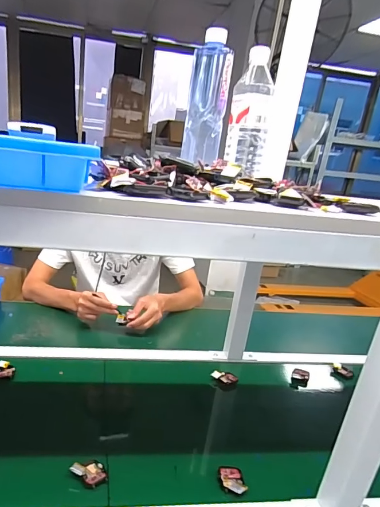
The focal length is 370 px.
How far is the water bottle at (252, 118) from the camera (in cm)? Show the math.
Edges: (264, 45), (243, 175)
True span ~ 22.8 cm
Apparent span = sqrt((264 - 243)**2 + (175 - 45)**2) = 132 px
Distance = focal length * true span / apparent span = 370 * 22.8 / 132 = 63.9 cm
